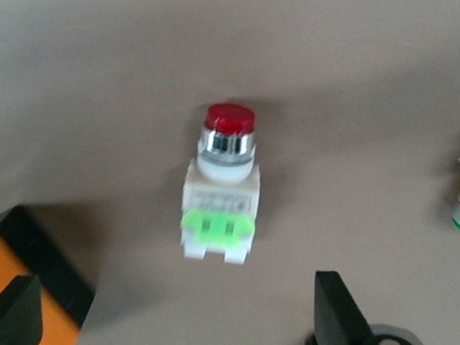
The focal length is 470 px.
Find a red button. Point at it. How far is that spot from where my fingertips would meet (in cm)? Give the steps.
Where the fingertips would meet: at (180, 283), depth ≈ 16.4 cm
Red button: at (228, 120), depth ≈ 21.7 cm
Ahead = object depth − fingertip depth = 21.7 − 16.4 = 5.3 cm
Right of the fingertips ≈ 1.9 cm
Down from the fingertips ≈ -5.7 cm
Straight-line distance = √(ahead² + right² + down²) = √(5.3² + 1.9² + (-5.7)²) = 8.0 cm
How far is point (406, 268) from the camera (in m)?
0.265
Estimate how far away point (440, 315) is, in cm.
27.5
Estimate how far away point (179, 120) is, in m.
0.243
